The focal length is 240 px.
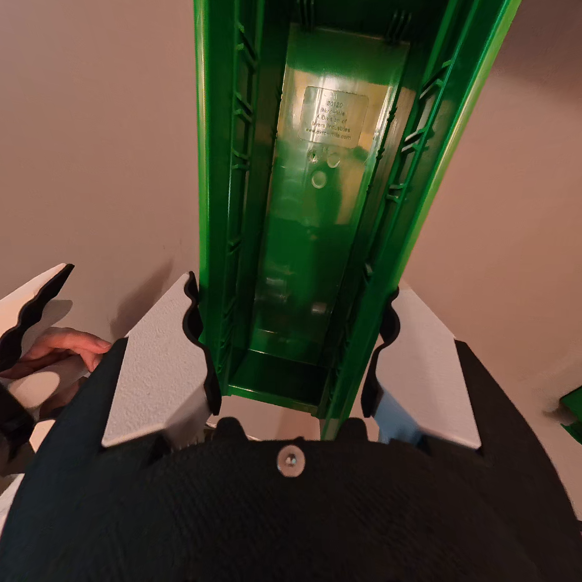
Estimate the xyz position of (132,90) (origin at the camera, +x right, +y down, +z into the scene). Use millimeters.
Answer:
(-148, -188, 228)

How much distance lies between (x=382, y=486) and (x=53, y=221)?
410mm

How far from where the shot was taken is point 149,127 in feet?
0.79

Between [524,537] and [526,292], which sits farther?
[526,292]

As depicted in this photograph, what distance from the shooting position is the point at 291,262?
197 millimetres

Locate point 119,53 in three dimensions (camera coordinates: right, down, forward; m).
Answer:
(-0.153, -0.212, 0.218)

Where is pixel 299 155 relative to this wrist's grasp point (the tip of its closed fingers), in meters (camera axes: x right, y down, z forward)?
(0.006, -0.079, 0.017)

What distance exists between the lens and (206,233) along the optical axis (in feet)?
0.39

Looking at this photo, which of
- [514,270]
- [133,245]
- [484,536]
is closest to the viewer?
[484,536]

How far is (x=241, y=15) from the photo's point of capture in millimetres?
105

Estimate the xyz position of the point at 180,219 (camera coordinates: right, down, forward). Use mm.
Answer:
(-123, -79, 273)

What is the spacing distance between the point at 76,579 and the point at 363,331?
124 millimetres

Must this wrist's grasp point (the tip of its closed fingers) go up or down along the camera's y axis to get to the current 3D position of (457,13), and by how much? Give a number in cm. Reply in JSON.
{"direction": "up", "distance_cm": 9.8}

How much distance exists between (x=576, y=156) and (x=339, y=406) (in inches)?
11.18

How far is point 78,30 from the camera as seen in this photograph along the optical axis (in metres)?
0.21

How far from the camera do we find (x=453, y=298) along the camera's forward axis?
0.27 metres

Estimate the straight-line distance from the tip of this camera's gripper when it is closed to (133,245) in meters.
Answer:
0.24

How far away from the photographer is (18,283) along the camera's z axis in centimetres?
34.0

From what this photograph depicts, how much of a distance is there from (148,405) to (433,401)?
75 millimetres

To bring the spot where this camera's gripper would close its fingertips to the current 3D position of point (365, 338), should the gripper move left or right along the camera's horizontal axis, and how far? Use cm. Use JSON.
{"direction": "right", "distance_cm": 4.0}

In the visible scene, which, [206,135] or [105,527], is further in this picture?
[206,135]

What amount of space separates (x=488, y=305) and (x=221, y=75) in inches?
12.30

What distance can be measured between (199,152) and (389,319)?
0.353 ft

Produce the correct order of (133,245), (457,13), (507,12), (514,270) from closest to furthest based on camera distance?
(507,12) < (457,13) < (514,270) < (133,245)

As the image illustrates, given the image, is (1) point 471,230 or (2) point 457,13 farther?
(1) point 471,230

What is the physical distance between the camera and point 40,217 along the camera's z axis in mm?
294

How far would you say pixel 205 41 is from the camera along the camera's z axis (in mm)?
91
